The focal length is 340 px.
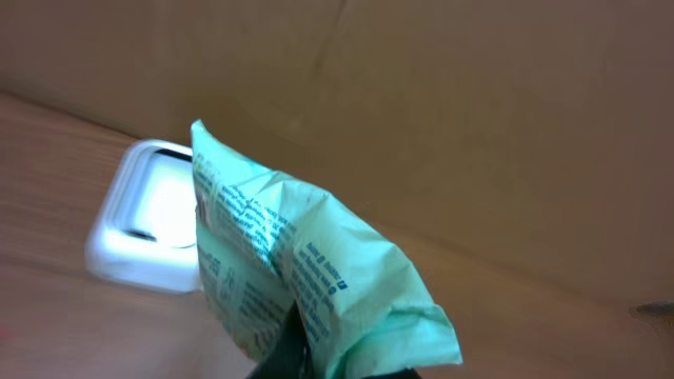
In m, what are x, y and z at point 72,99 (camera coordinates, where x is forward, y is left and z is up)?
(0.367, 0.284, 0.096)

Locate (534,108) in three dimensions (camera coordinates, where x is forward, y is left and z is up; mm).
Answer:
(308, -182, 72)

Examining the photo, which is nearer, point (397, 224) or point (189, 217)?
point (189, 217)

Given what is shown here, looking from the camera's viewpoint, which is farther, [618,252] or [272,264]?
[618,252]

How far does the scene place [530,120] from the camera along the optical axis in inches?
12.55

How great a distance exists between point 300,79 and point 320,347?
0.888 feet

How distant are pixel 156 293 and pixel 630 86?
45.7 cm

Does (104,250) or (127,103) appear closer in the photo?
(104,250)

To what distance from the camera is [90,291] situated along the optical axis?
0.304 m

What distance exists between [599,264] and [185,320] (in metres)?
0.560

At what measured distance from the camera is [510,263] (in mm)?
519

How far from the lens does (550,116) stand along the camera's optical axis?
1.024ft

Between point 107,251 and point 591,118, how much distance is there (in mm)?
436

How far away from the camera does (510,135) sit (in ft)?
1.099

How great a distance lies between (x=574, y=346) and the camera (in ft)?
1.680

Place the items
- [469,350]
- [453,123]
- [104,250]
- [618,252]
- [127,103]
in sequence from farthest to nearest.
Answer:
[618,252] > [469,350] > [127,103] > [453,123] > [104,250]

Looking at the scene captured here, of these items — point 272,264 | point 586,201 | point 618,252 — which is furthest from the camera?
point 618,252

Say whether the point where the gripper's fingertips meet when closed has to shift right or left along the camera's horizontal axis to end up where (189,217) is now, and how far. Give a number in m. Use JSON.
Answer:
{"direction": "left", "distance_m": 0.129}

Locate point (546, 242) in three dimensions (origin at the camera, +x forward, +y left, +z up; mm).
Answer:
(469, -293, -75)

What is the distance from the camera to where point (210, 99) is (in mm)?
336

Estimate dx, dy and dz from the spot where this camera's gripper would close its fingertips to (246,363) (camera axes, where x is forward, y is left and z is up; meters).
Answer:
(0.232, 0.083, -0.134)

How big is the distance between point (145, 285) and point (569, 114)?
424 mm

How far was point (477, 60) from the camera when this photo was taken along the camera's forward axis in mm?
271

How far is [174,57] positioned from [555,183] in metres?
0.415

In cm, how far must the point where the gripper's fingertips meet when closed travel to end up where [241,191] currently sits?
4.4

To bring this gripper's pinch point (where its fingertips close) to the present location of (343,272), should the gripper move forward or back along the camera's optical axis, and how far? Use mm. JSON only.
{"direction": "back", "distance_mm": 18}

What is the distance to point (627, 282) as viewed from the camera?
1.730 feet
